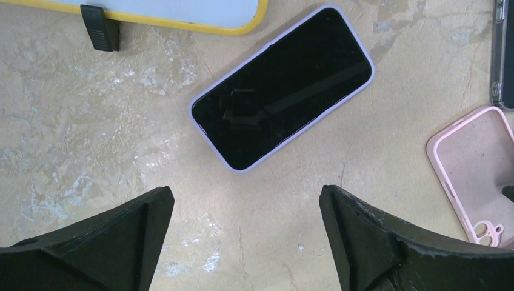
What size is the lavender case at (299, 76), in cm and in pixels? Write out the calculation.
Real size ≈ 14.9 cm
Edge pixels: (208, 143), (357, 35)
Apparent size = √((357 - 208)² + (143 - 35)²) = 184 px
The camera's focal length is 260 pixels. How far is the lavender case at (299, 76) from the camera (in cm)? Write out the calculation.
Depth = focal length · real size / apparent size = 260 · 14.9 / 184 = 21.1 cm
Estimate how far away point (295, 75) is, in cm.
21.2
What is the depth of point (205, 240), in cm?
24.4
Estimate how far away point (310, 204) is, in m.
0.25
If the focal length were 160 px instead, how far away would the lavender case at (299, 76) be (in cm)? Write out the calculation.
Depth = focal length · real size / apparent size = 160 · 14.9 / 184 = 13.0 cm
